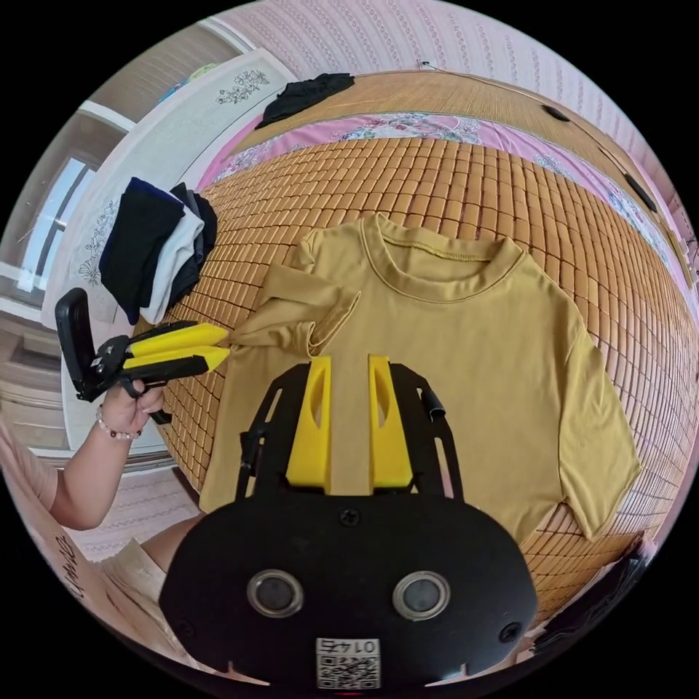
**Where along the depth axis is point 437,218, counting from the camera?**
Approximately 19.9 cm.

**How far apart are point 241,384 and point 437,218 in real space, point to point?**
Approximately 33.5 cm.

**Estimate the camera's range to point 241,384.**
Approximately 26.0 cm.

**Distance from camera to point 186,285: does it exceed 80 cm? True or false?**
False.

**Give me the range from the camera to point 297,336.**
Approximately 23.4 cm.

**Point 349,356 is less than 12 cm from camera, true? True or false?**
False.

